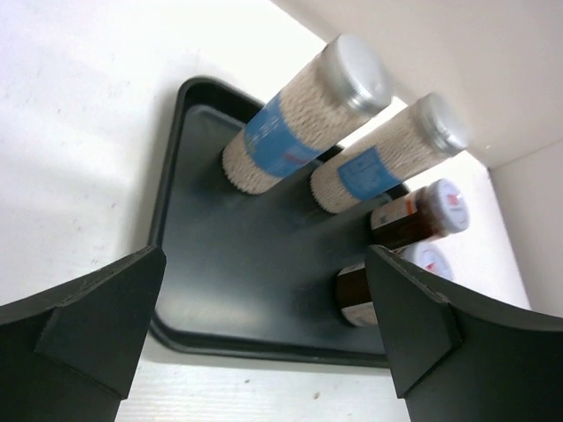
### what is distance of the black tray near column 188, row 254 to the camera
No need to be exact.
about 27 cm

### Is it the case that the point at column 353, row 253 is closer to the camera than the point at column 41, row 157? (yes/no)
no

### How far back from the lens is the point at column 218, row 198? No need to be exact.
about 30 cm

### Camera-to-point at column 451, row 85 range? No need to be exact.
about 64 cm

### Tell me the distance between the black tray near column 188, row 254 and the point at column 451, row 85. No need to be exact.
about 60 cm

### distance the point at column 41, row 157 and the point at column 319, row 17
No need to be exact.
about 47 cm

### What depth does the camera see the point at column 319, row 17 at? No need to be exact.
about 54 cm

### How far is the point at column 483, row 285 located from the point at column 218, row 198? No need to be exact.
about 49 cm

